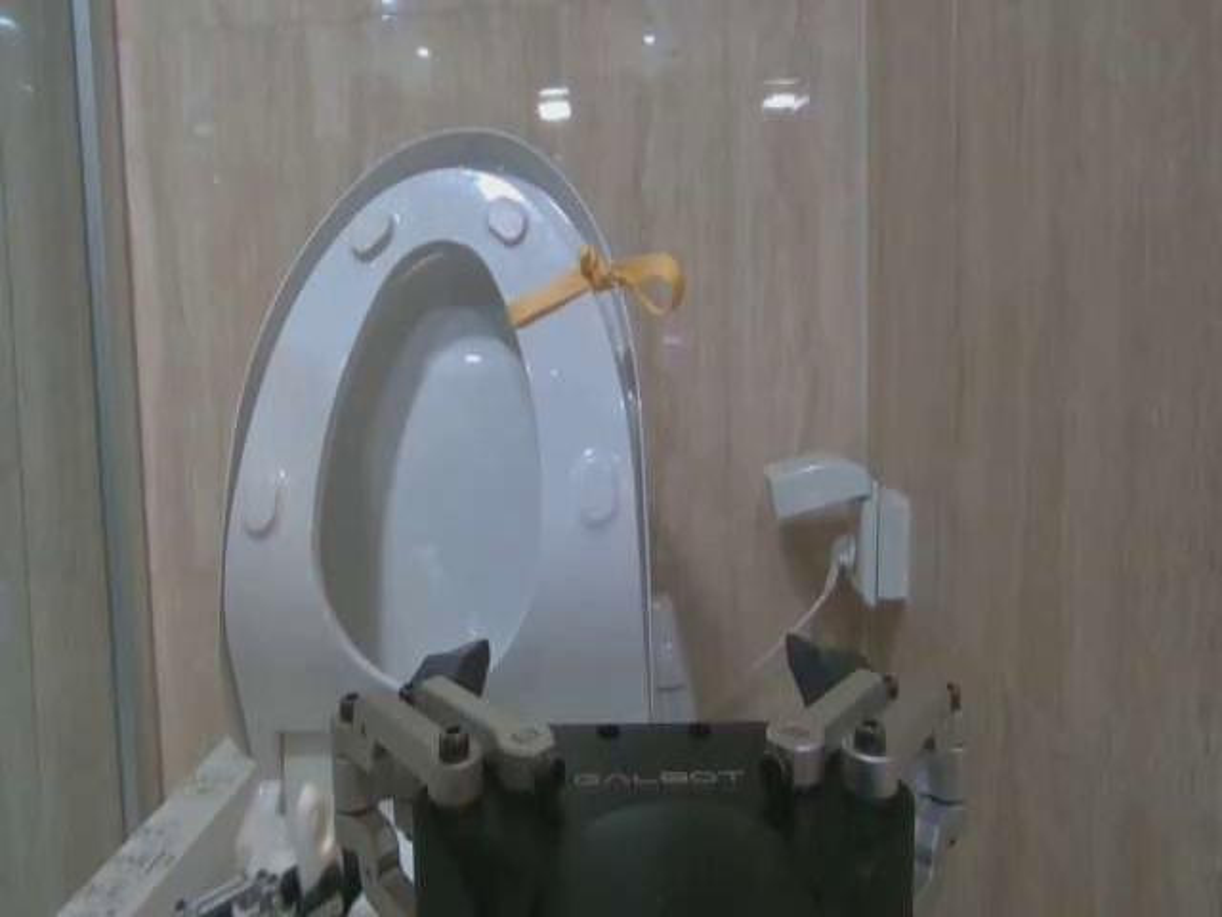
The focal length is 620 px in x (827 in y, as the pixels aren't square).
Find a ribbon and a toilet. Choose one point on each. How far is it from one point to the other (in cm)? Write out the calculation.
Ribbon: pixel (596, 276), depth ~ 54.2 cm
Toilet: pixel (440, 463), depth ~ 60.7 cm
Gap in the image plane ~ 19.9 cm
Depth gap = 60.7 - 54.2 = 6.5 cm
Straight-line distance = sqrt(gap in the image plane**2 + depth gap**2) = sqrt(19.9**2 + 6.5**2) = 20.9 cm
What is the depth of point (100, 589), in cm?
84.0
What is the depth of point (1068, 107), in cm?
40.8
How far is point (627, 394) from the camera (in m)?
0.526
